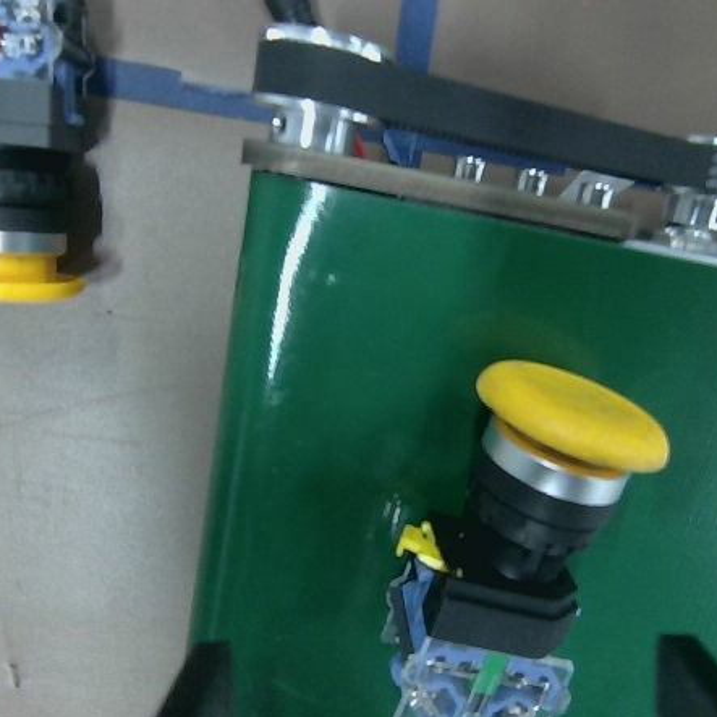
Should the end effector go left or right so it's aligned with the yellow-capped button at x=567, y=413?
Confirmed: right.
